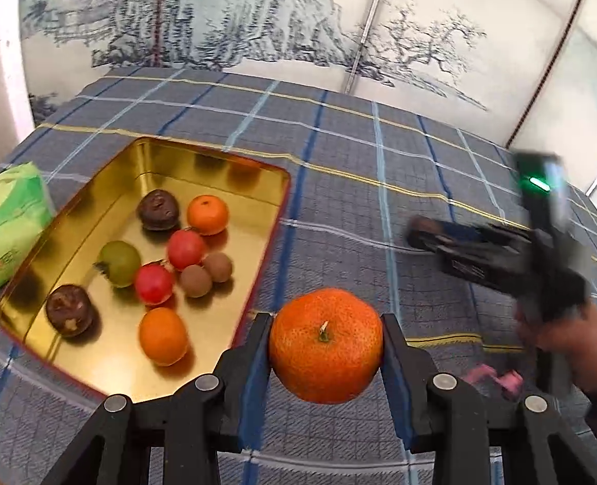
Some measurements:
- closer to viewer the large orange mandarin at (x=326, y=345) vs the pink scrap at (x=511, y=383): the large orange mandarin
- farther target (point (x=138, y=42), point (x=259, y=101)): point (x=138, y=42)
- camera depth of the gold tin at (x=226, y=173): 0.31 meters
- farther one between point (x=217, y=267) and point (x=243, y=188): point (x=243, y=188)
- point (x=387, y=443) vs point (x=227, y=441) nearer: point (x=227, y=441)
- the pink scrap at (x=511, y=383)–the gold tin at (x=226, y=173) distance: 0.32 meters
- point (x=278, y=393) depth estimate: 0.20 meters
